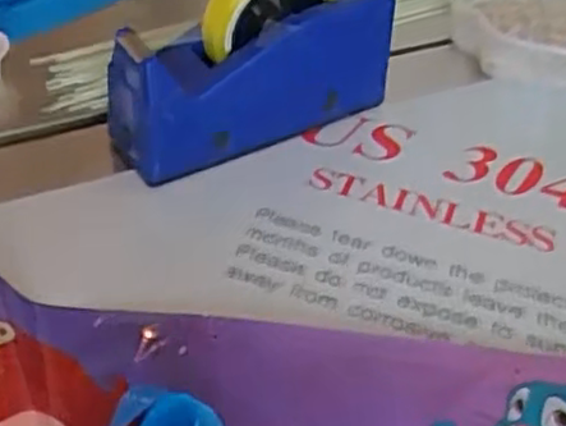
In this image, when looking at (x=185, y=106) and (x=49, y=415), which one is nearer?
(x=49, y=415)

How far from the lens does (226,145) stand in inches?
24.10

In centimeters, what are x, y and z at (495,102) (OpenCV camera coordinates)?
(16.4, -8.5, 68.5)

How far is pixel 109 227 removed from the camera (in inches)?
22.24

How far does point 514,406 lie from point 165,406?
0.19 meters

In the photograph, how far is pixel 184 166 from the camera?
600mm

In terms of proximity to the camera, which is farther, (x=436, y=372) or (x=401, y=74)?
(x=401, y=74)

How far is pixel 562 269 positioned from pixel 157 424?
0.929 feet

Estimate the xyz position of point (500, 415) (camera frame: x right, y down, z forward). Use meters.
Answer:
(0.115, 0.107, 0.476)

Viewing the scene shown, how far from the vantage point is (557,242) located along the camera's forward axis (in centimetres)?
57.9

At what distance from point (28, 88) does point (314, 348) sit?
1.048 feet

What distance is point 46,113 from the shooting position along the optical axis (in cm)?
63.7

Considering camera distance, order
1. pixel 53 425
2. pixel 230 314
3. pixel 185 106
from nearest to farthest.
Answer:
pixel 53 425, pixel 230 314, pixel 185 106

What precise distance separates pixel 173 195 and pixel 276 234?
7.9cm

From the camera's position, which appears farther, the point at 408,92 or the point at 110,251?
the point at 408,92

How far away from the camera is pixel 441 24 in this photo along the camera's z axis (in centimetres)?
76.0

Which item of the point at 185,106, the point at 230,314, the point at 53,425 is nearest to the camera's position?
the point at 53,425

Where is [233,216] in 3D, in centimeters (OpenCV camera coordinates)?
(-3.3, 0.3, 57.6)

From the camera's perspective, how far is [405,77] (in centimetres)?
70.4

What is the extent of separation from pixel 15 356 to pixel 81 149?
0.20 m

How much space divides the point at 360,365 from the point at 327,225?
0.384 ft

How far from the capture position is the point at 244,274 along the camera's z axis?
21.37 inches

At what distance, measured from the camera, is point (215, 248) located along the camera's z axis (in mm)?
555
